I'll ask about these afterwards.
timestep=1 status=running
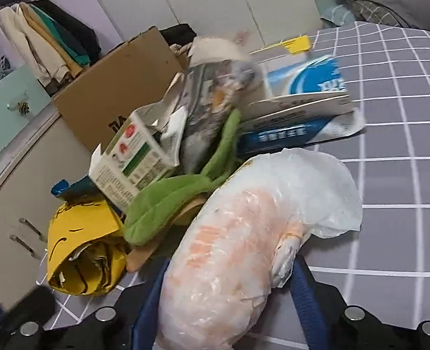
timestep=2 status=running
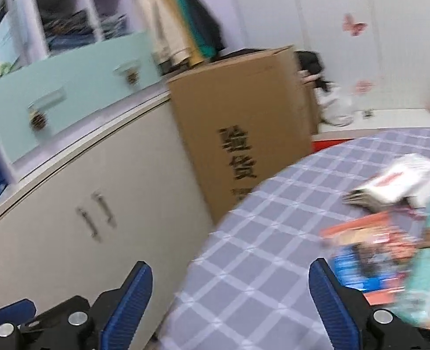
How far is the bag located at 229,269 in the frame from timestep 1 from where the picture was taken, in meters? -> 0.093 metres
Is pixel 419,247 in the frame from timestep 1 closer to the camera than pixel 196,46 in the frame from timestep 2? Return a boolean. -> True
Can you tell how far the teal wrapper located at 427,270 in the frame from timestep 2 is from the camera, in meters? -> 0.143 metres
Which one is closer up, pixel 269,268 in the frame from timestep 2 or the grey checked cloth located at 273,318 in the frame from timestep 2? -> The grey checked cloth located at 273,318 in the frame from timestep 2
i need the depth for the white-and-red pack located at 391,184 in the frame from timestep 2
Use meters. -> 0.222 metres
